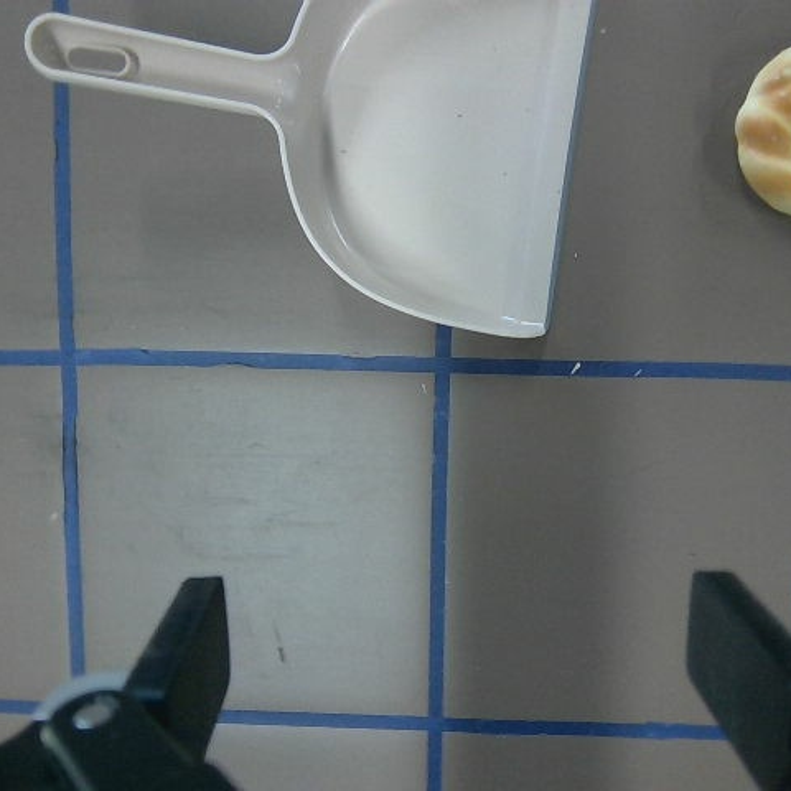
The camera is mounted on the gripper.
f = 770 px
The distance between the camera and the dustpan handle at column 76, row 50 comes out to forty-one centimetres.
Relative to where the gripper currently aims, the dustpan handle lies nineteen centimetres left and seventeen centimetres up.
